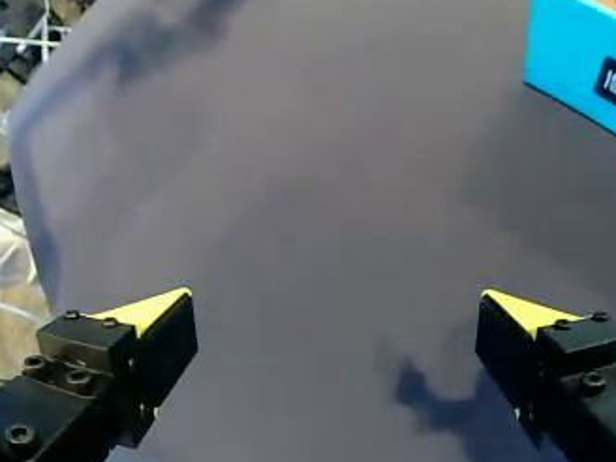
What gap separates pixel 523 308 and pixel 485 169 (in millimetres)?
283

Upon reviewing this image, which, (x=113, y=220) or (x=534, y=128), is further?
(x=113, y=220)

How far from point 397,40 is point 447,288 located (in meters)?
0.291

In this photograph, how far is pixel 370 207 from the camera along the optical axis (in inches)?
14.96

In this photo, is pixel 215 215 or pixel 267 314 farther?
pixel 215 215

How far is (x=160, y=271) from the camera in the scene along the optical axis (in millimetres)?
460

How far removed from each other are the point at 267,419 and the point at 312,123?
1.057 ft

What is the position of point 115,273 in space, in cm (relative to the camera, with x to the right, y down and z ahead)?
(-25.8, 6.6, 48.9)

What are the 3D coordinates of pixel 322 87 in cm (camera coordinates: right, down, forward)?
(1.6, -16.8, 44.1)

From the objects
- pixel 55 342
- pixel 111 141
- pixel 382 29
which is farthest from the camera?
pixel 111 141

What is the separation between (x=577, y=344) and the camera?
6.7cm

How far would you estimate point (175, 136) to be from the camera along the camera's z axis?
0.515 meters

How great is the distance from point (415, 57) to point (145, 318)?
1.350 feet

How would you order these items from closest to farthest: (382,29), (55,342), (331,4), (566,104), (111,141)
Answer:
(55,342)
(566,104)
(382,29)
(331,4)
(111,141)

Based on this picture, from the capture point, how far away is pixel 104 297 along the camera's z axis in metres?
0.486

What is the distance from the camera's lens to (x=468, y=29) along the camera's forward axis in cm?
38.6

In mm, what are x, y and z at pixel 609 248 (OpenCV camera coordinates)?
(264, 30, 278)

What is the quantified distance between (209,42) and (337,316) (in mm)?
449

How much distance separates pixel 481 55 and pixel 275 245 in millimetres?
305

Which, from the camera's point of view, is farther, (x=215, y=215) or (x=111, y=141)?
(x=111, y=141)

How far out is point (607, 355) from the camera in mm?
65

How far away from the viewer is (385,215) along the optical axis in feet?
1.223

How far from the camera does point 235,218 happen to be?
17.25 inches
